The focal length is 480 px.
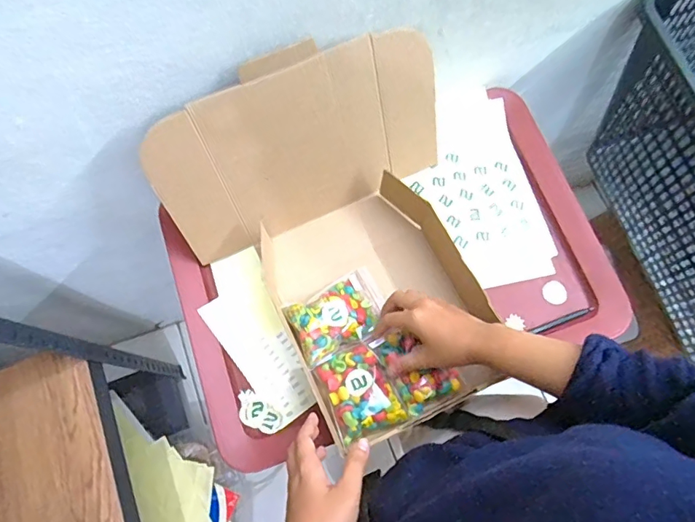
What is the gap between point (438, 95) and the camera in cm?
63.5

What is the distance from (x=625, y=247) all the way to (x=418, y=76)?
53.3 cm

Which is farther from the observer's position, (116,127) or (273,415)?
(273,415)

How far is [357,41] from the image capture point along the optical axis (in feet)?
1.618

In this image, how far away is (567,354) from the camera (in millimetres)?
406

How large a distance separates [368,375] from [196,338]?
21.3cm

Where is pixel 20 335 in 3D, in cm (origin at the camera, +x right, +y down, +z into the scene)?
(-40.6, 9.3, 59.3)

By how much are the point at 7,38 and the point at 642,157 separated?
0.748m

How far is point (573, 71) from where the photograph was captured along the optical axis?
773mm

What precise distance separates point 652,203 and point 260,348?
0.587m

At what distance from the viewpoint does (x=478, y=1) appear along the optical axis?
0.506 m

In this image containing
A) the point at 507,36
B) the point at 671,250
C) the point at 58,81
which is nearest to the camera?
the point at 58,81

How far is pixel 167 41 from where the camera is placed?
0.421 metres

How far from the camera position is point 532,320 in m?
0.599

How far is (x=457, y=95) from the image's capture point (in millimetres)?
643

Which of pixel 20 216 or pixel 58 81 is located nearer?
pixel 58 81

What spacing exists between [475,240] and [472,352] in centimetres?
21.0

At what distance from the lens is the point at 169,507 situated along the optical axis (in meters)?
0.976

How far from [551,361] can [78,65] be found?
1.561ft

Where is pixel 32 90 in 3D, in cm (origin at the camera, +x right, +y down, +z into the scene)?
(-27.0, -14.6, 41.0)

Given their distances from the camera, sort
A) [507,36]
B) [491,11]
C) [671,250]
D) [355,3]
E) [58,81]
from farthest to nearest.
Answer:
1. [671,250]
2. [507,36]
3. [491,11]
4. [355,3]
5. [58,81]

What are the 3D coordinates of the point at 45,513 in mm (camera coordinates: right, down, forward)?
(-441, 369, 698)

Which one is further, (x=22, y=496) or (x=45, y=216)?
(x=22, y=496)
